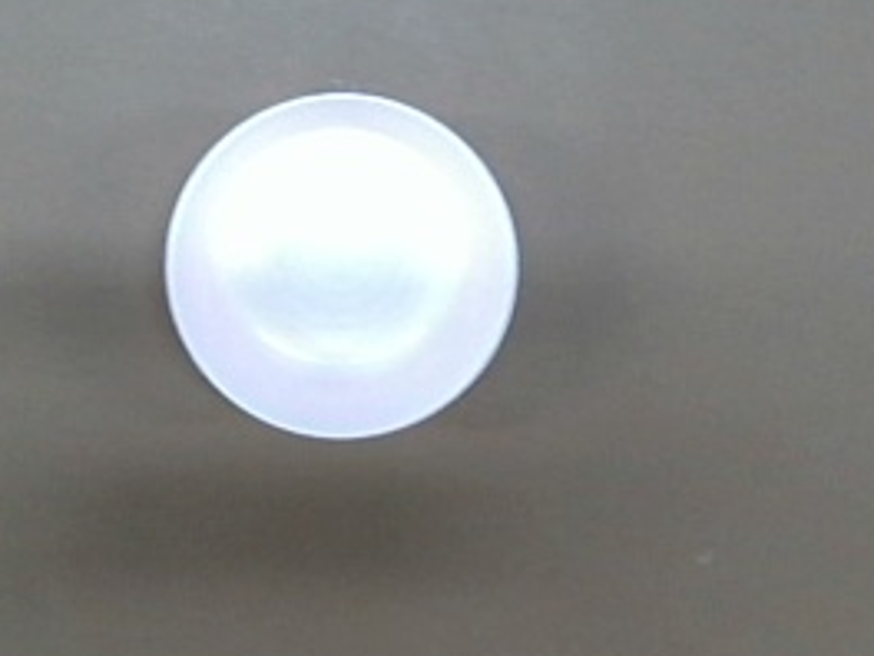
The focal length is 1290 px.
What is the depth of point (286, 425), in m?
0.45
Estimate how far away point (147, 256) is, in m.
0.48
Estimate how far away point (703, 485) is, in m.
0.50
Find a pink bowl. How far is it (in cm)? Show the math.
Position in the image: (345, 266)
Endpoints: (163, 266), (518, 266)
Size in the image = 518 - 163 = 355 px
Real size: about 12.3 cm
Depth = focal length * real size / size in the image = 1290 * 12.3 / 355 = 44.7 cm
